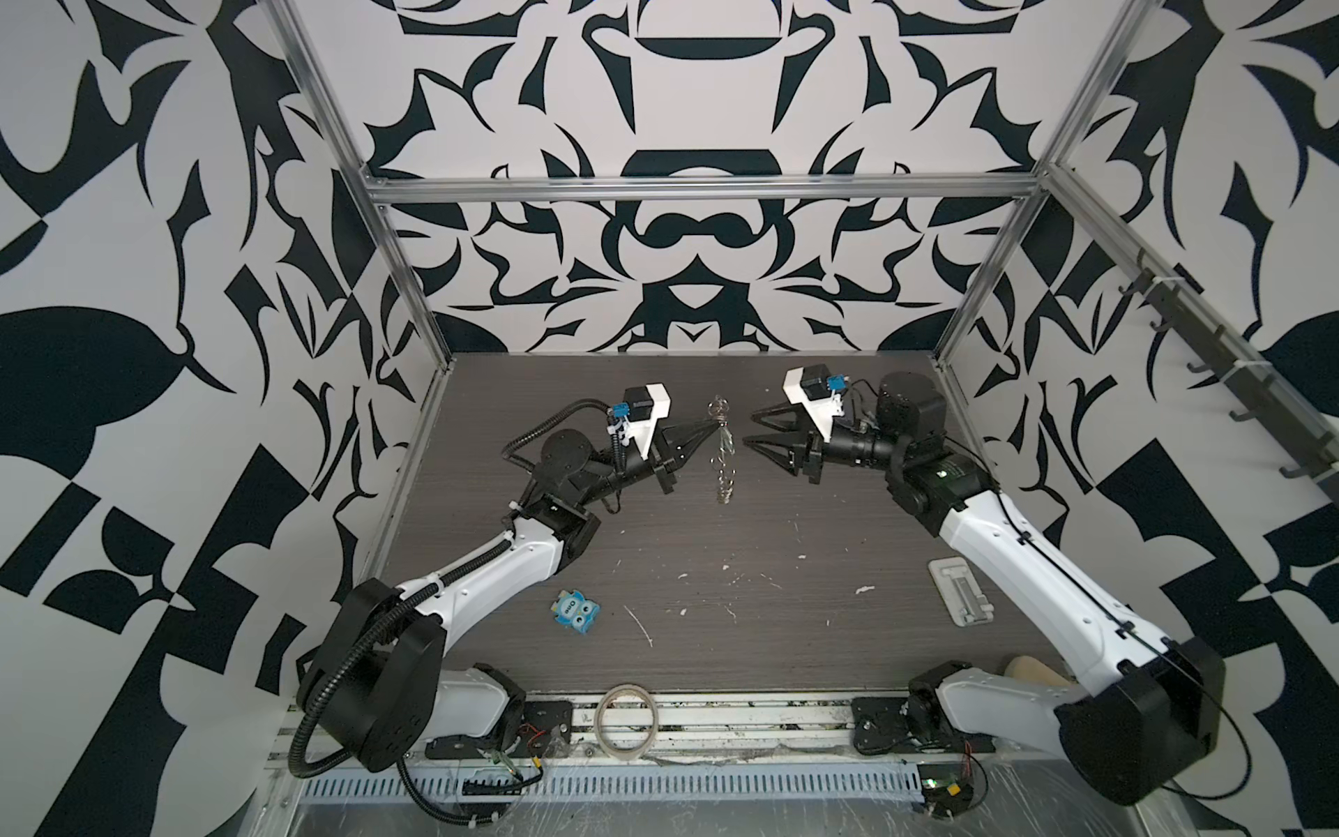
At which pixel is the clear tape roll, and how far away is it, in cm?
(606, 745), 73.0 cm
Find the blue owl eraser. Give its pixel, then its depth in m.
(573, 609), 0.850 m
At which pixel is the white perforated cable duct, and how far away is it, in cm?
(679, 780), 72.0 cm
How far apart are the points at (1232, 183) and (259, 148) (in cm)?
124.4
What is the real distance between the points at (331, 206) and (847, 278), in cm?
97.5
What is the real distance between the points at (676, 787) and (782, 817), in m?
0.142
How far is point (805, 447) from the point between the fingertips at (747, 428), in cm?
9.4
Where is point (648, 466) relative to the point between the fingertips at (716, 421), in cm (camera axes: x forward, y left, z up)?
-3.1, 8.6, -5.4
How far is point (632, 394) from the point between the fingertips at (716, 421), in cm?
13.7
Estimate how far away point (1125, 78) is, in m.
0.796
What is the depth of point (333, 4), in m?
0.749
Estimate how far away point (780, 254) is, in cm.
107.6
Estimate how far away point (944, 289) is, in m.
1.136
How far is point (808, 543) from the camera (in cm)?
94.0
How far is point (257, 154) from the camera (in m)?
0.718
